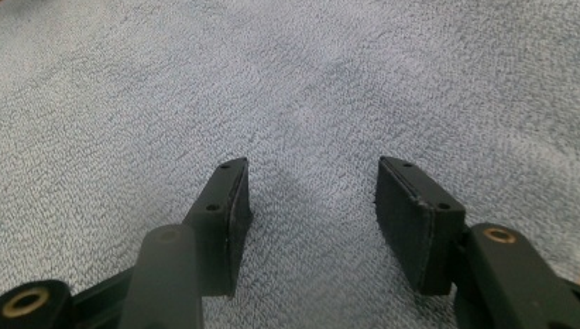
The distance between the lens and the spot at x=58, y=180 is 154 mm.
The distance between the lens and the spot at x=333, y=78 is 155 mm.
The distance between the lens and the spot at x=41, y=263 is 124 mm.
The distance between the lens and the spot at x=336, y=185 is 129 mm.
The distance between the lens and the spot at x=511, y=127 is 130 mm.
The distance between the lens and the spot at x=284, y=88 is 157 mm.
